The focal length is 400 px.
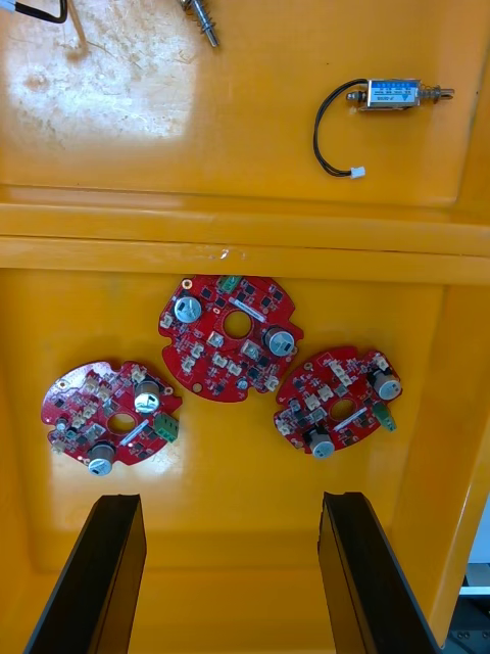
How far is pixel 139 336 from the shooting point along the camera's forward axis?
0.270 m

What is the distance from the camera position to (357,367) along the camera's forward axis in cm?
27.5

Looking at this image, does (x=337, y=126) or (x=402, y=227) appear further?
(x=337, y=126)

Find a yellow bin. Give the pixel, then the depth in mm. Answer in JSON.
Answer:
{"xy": [246, 572], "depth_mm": 342}

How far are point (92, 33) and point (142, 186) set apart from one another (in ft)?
0.270

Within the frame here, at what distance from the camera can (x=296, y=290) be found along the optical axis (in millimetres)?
267

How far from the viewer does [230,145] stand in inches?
9.31

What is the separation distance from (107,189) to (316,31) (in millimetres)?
148

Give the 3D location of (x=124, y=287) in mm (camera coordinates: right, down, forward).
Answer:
(-72, -19, 259)

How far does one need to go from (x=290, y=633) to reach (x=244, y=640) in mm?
35

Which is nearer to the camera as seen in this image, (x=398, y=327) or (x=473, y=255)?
(x=473, y=255)

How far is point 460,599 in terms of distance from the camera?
24.85 inches

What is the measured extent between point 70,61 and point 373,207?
0.631 feet

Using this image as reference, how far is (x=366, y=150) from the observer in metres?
0.241

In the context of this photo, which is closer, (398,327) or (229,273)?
(229,273)

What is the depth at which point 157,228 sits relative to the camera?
7.34 inches

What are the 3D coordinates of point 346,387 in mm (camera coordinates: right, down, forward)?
(77, 49, 278)

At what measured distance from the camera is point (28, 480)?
1.000ft
